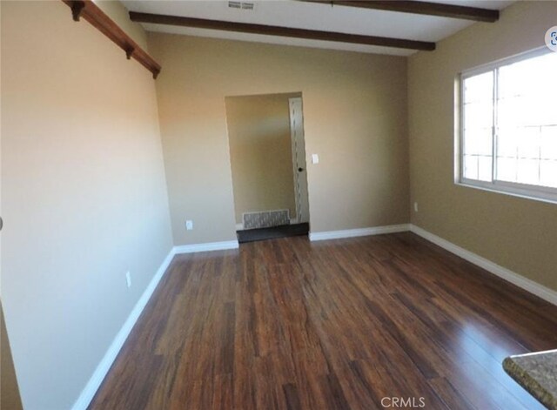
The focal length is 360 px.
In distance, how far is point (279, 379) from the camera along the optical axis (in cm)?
219

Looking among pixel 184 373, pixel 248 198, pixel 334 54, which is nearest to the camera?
pixel 184 373

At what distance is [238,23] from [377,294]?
3.11 meters

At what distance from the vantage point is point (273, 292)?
3.46m

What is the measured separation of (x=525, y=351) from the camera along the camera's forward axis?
2240 millimetres

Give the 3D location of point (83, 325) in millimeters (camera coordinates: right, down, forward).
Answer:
(-1175, 728, 2154)

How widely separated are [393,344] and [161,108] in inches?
151

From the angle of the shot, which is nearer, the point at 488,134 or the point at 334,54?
the point at 488,134

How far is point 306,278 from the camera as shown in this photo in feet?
12.2

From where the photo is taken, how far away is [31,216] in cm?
174

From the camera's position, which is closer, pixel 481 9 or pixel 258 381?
pixel 258 381

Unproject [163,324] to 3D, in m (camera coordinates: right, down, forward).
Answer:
(-0.96, 1.00, 2.99)

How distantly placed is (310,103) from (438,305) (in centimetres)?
299

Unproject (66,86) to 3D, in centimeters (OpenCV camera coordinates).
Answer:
(-130, -73, 220)

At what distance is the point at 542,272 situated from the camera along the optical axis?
2912 mm

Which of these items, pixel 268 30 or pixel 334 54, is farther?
pixel 334 54

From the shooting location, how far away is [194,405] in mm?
2016

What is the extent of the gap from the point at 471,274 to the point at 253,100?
4085 millimetres

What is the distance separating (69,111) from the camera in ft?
7.23

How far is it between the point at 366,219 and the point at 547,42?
2.96 m

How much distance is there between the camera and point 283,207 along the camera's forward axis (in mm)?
6203

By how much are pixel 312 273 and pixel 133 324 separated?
1.82 metres

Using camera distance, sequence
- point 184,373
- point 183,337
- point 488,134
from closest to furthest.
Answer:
point 184,373 < point 183,337 < point 488,134
